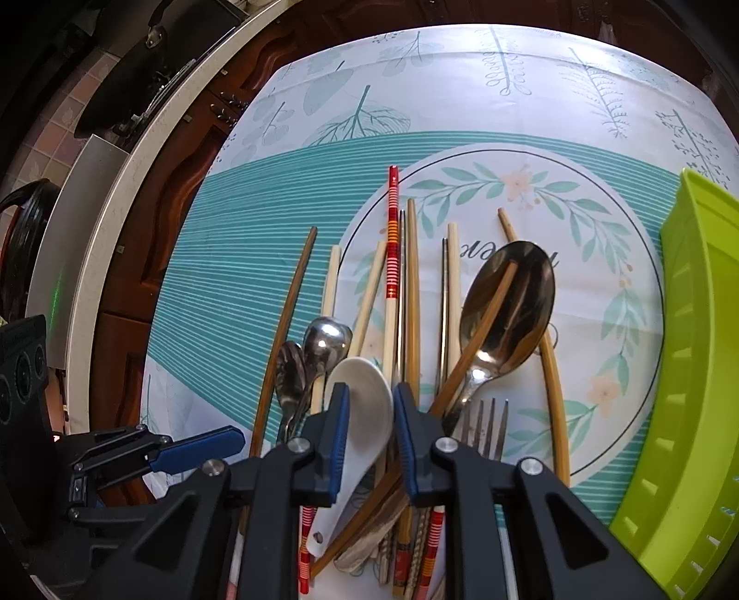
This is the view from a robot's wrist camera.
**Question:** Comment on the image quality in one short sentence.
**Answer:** The table is well lit and fairly clear, with wide-angle distortion and dark corners.

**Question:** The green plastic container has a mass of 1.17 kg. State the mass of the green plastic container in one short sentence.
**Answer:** The green plastic container has a mass of 1.17 kg.

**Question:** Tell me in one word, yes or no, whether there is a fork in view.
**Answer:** Yes

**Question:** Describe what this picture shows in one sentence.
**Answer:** A robot gripper is positioned over a pile of chopsticks, spoons and a fork on a patterned tablecloth, with a bright green plastic container to the right.

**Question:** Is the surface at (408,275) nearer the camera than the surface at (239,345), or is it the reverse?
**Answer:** surface at (408,275)

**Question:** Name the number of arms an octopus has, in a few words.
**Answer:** Eight arms

